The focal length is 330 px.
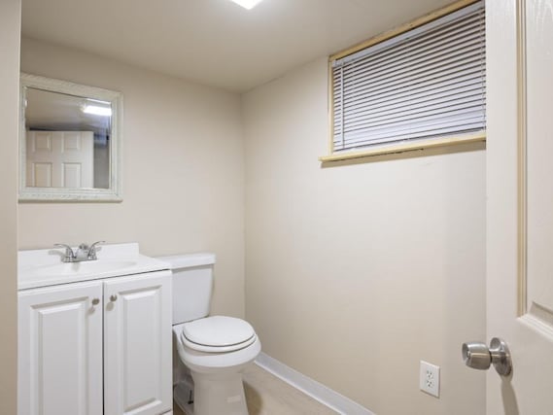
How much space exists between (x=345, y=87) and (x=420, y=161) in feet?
2.13

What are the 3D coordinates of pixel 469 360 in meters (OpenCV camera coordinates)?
(0.36, 0.28, 0.62)

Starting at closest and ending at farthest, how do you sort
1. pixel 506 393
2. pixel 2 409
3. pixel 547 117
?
1. pixel 547 117
2. pixel 506 393
3. pixel 2 409

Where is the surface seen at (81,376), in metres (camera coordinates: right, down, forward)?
(-0.88, 0.76, 1.47)

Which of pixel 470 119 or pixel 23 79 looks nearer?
pixel 470 119

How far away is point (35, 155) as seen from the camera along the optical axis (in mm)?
1769

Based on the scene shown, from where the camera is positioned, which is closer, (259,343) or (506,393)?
(506,393)

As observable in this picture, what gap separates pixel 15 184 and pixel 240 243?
1.66m

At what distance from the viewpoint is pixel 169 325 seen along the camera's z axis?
1732 mm

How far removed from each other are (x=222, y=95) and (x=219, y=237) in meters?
1.08

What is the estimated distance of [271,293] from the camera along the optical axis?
2.37 metres

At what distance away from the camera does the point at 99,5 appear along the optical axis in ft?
4.79

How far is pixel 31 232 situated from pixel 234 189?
1.32 metres

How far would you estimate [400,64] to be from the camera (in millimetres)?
1668

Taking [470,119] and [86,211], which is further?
[86,211]

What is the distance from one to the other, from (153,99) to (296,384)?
2.09m

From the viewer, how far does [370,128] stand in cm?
180

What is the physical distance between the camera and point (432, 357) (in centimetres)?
153

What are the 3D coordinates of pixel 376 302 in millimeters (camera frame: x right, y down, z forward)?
(526, 501, 1743)

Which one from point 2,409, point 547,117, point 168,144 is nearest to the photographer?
point 547,117

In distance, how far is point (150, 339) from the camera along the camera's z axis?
1670 millimetres

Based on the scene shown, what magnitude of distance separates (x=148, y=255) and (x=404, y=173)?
163 centimetres

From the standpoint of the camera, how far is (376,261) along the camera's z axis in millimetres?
1738
